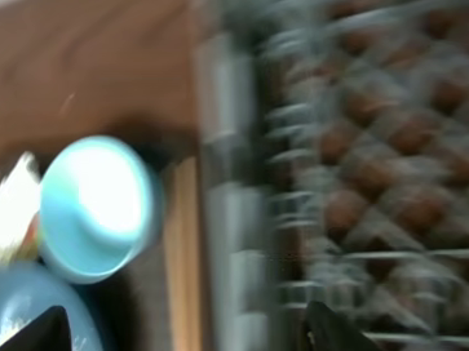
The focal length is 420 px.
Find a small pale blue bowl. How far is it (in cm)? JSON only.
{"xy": [100, 212], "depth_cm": 41.1}
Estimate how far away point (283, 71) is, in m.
0.33
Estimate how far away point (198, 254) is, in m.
0.36
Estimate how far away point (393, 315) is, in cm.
28.6
